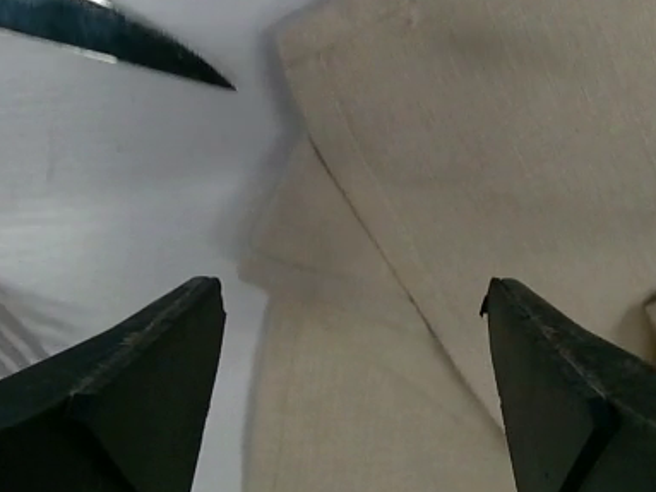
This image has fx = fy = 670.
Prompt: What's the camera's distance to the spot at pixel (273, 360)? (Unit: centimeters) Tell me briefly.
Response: The spot at pixel (273, 360) appears at a camera distance of 22.7 cm.

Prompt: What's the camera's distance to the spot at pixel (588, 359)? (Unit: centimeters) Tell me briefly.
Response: The spot at pixel (588, 359) appears at a camera distance of 9.2 cm.

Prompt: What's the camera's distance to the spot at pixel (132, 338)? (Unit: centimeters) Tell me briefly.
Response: The spot at pixel (132, 338) appears at a camera distance of 10.8 cm.

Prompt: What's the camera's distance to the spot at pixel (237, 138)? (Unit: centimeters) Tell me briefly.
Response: The spot at pixel (237, 138) appears at a camera distance of 19.3 cm.

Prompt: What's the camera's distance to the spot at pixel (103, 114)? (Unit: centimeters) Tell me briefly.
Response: The spot at pixel (103, 114) appears at a camera distance of 18.4 cm.

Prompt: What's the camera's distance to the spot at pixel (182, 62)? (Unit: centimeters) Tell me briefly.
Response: The spot at pixel (182, 62) appears at a camera distance of 18.2 cm.

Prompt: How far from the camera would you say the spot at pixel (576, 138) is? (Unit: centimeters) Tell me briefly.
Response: The spot at pixel (576, 138) sits 20.4 cm from the camera.

